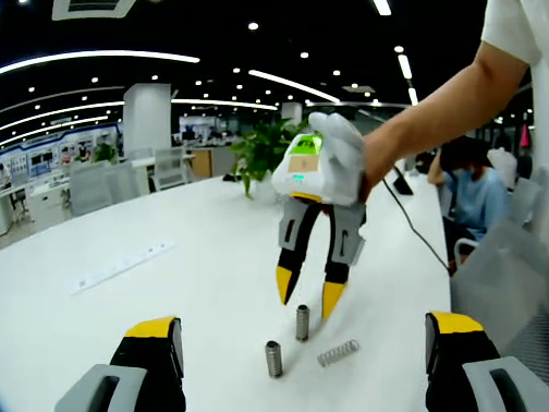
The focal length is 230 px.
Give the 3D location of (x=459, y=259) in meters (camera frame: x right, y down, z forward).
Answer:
(0.879, 0.259, 0.827)

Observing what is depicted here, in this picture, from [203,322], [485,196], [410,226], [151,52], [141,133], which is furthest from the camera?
[141,133]

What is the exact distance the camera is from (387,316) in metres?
0.28

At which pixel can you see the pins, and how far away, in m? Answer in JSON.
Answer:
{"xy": [275, 358], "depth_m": 0.195}

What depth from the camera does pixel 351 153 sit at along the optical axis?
0.549 feet

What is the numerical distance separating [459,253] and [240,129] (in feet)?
20.04

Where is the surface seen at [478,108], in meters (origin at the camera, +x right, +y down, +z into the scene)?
(0.263, -0.133, 0.194)

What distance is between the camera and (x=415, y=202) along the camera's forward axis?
823 millimetres

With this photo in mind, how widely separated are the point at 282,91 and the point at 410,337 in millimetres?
6340

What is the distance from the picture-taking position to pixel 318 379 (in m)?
0.20

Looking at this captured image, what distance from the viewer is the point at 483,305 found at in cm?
21.9

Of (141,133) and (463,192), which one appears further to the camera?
(141,133)

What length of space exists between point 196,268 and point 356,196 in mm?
353

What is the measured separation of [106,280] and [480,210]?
1457mm

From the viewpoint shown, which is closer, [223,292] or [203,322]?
[203,322]

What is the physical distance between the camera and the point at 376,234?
55.5 cm

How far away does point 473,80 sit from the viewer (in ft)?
0.61

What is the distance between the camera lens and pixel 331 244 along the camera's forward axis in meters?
0.23
